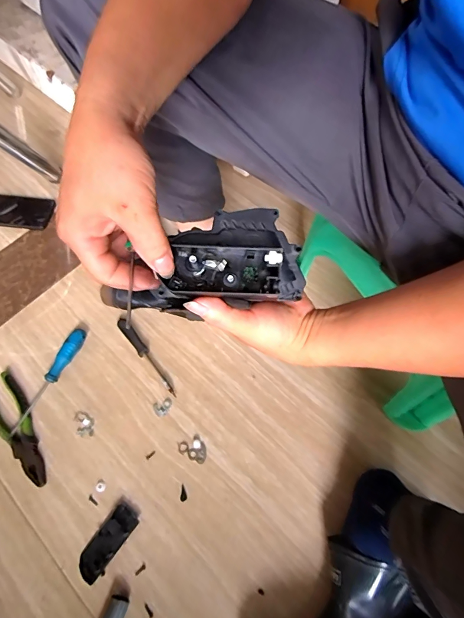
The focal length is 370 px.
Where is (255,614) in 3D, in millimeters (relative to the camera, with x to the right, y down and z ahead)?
(31, 398, 488)

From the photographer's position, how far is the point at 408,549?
0.367 metres

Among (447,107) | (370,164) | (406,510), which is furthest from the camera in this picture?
(406,510)

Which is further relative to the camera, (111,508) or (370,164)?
(111,508)

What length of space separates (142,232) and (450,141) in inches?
8.94

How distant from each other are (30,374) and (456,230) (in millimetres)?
653

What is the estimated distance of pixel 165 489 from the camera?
56.0 centimetres

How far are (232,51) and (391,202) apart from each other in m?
0.201

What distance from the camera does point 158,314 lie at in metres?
0.679

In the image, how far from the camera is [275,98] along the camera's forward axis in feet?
1.183

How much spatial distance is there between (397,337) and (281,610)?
1.387ft

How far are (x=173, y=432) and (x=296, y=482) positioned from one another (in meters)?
0.200

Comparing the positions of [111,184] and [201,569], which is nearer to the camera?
[111,184]

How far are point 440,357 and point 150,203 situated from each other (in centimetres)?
23.2

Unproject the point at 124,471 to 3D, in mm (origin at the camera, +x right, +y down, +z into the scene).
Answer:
(-163, 248, 570)

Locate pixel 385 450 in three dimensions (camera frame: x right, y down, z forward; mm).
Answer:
(234, 216, 571)

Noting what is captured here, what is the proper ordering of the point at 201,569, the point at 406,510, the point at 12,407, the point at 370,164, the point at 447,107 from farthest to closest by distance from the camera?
1. the point at 12,407
2. the point at 201,569
3. the point at 406,510
4. the point at 370,164
5. the point at 447,107

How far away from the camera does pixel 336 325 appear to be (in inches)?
12.65

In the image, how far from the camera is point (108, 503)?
554 millimetres

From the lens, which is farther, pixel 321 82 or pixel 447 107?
pixel 321 82

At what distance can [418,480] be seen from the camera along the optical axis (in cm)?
54.1

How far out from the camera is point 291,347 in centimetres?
33.1

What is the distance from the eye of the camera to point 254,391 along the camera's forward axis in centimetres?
60.6
